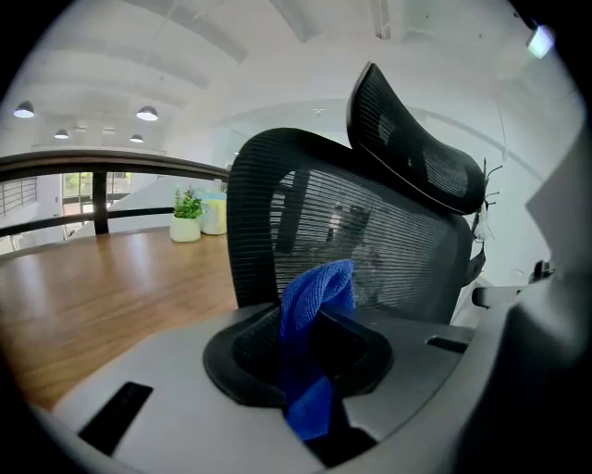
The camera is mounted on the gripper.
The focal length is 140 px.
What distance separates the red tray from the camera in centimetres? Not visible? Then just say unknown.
unknown
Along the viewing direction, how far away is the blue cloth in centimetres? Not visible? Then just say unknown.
8.6 centimetres
